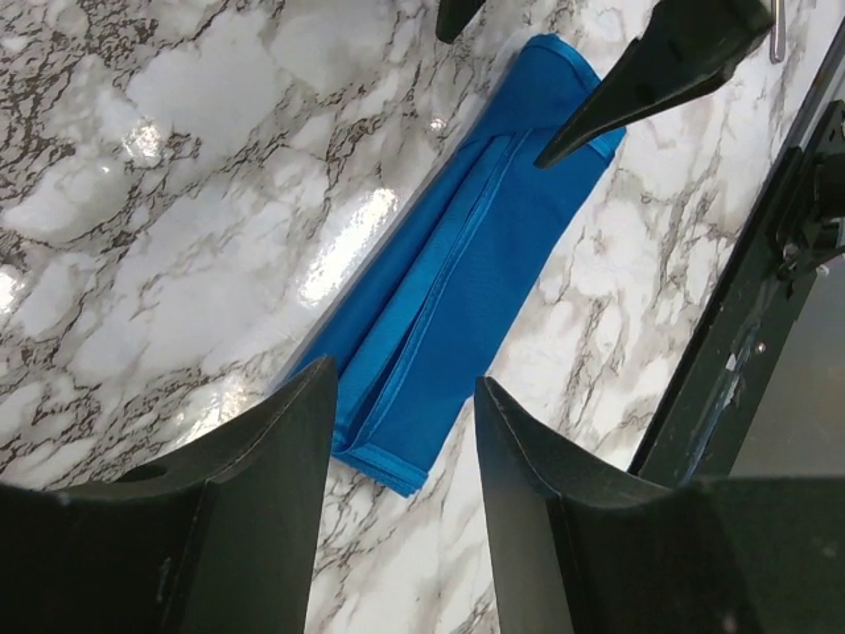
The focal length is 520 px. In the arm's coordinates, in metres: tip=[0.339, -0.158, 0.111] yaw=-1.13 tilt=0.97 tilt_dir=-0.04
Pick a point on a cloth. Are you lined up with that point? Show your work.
Cloth: pixel (420, 326)
Spot straight below the gripper: (293, 357)
Offset right in the picture ≈ 0.057 m
Offset up in the picture ≈ 0.012 m
Picture right, in the arm's axes = (cos(yaw), sin(yaw)) = (cos(-1.13), sin(-1.13)) = (0.427, -0.904)
Picture up, in the arm's axes = (-sin(yaw), cos(yaw)) = (0.904, 0.427)
Move = offset right · picture right + offset up · picture up = 0.057 · (0.427, -0.904) + 0.012 · (0.904, 0.427) = (0.035, -0.046) m
Target = tip + move = (0.339, -0.158) + (0.035, -0.046) = (0.374, -0.204) m
Length of the move = √(0.035² + (-0.046)²) = 0.058 m
Lined up (within 0.02 m)? 0.058 ≥ 0.02, so no
